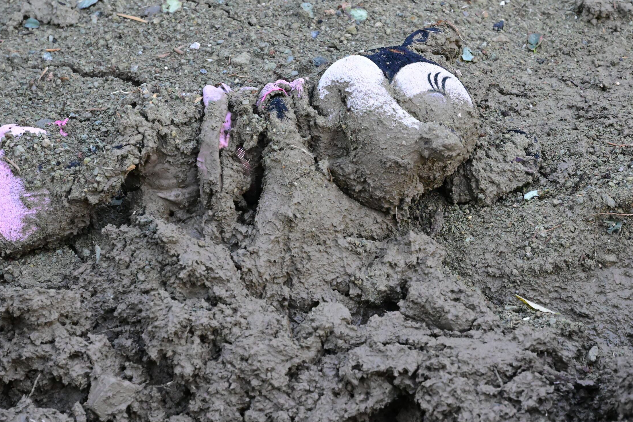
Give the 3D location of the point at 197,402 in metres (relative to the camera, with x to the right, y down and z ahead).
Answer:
(-0.36, 0.57, 2.24)

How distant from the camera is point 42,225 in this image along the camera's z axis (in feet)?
8.65

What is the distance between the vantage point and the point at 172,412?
90.0 inches

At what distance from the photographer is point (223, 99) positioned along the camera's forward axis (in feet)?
8.93

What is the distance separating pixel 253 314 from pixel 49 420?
2.21 feet

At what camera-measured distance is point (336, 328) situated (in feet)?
7.67

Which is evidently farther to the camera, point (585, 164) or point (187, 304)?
point (585, 164)

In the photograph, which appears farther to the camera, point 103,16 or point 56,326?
point 103,16

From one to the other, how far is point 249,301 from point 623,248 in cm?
135

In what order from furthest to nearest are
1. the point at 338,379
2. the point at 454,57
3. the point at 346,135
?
the point at 454,57
the point at 346,135
the point at 338,379

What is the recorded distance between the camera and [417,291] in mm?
2433

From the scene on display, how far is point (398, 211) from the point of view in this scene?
9.06ft

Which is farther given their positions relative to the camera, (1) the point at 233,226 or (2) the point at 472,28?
(2) the point at 472,28

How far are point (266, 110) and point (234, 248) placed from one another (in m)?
0.52

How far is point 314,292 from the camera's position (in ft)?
8.29

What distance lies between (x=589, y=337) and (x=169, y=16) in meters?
2.29

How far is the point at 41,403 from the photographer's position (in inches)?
93.4

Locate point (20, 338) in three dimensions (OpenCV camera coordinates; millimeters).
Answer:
(-956, 412, 2402)

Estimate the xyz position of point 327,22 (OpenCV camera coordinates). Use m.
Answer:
(0.05, -0.86, 3.30)

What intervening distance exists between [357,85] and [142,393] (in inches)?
50.2

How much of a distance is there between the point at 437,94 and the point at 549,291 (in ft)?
2.67

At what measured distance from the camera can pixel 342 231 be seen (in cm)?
266

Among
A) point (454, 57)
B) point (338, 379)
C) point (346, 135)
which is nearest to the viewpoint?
point (338, 379)
